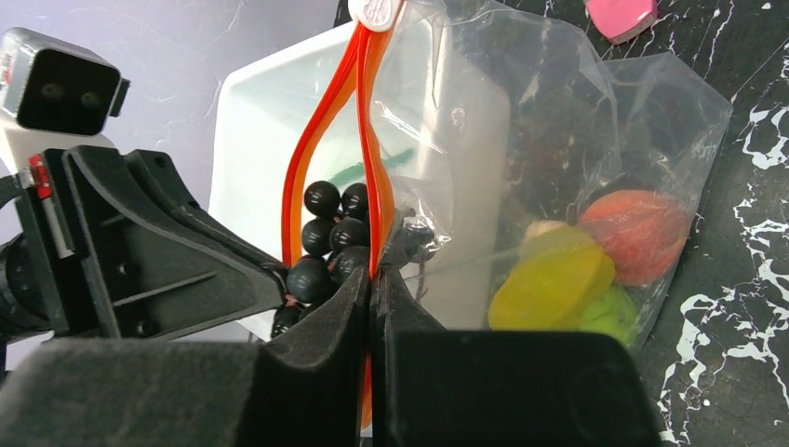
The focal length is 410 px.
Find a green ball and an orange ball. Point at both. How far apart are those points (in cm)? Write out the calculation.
Green ball: at (609, 316), depth ≈ 29.6 cm
Orange ball: at (636, 234), depth ≈ 29.8 cm
Gap in the image plane ≈ 6.4 cm
Depth gap = 29.8 - 29.6 = 0.2 cm
Straight-line distance = sqrt(gap in the image plane^2 + depth gap^2) = sqrt(6.4^2 + 0.2^2) = 6.4 cm
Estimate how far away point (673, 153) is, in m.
0.300
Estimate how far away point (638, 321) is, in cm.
30.7
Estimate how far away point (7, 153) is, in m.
0.183
